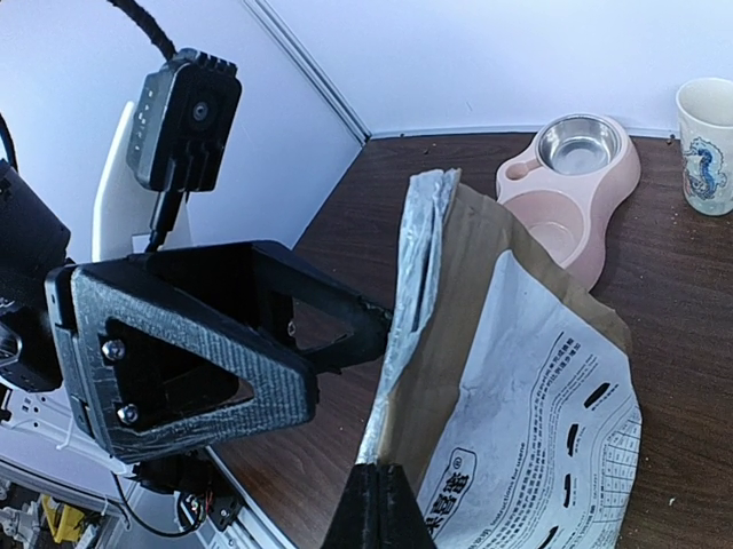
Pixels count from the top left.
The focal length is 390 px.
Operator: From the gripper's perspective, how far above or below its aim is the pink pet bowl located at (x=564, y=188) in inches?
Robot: up by 0.4 inches
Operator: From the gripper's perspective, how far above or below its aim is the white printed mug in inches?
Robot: up by 2.0 inches
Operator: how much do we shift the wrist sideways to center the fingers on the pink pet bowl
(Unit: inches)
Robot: right by 8.9 inches
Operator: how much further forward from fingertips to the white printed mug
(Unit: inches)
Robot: 10.1 inches
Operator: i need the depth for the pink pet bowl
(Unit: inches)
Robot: 16.5 inches
